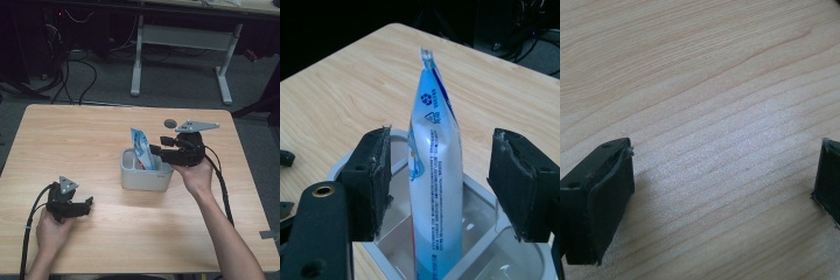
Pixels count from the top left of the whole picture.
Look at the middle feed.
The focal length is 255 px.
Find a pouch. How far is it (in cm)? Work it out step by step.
Pixel: (434, 174)
Opposite edges: (408, 165), (462, 163)
Size in the image = √((462 - 408)² + (165 - 163)²) = 54 px
True size ≈ 3.4 cm
Distance from the camera = focal length × true size / size in the image = 255 × 3.4 / 54 = 16.1 cm
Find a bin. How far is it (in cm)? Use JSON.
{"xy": [486, 250], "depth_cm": 14.1}
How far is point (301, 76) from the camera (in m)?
0.480
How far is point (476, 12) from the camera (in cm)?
139.3
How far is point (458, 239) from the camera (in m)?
0.162
